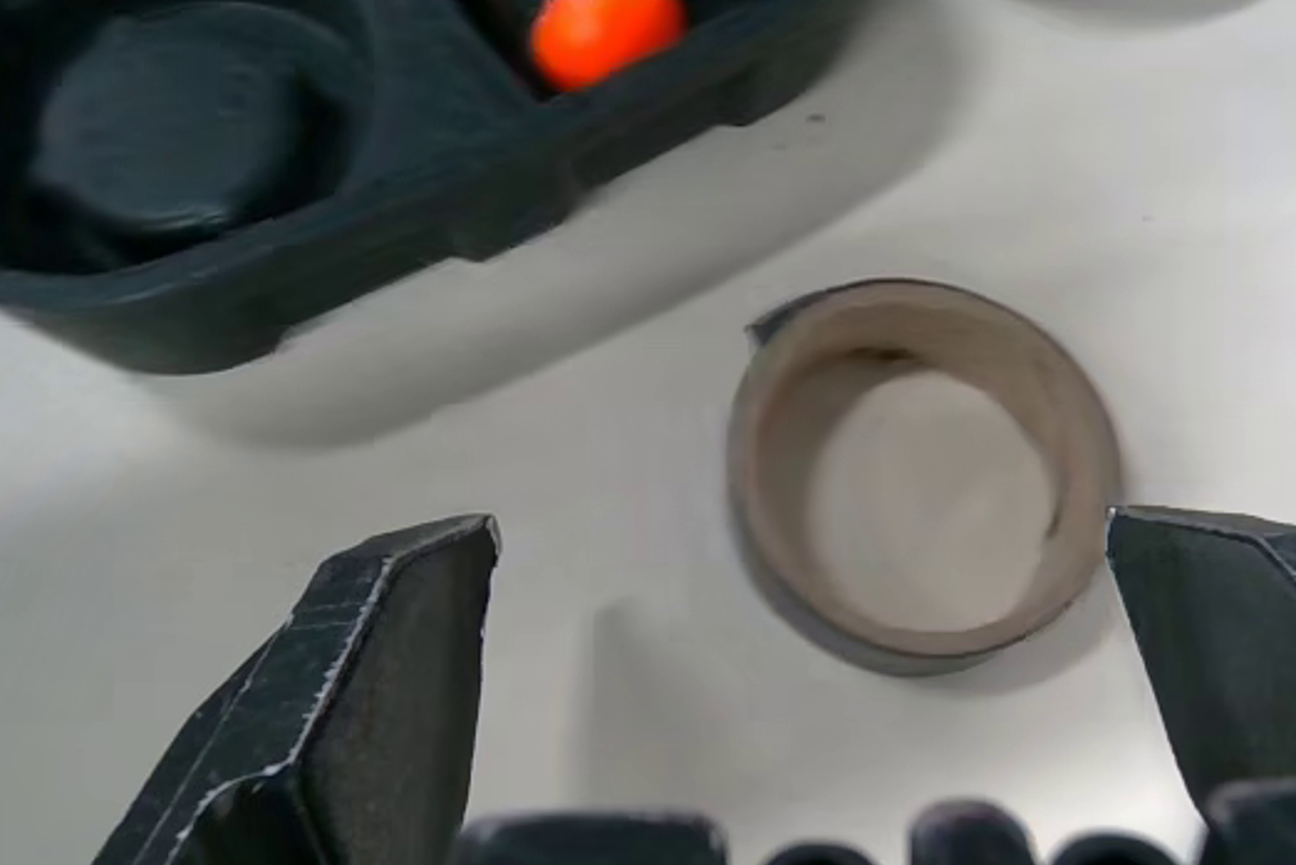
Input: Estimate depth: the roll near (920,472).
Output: Estimated at 14.2cm.
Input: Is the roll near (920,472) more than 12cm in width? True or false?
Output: false
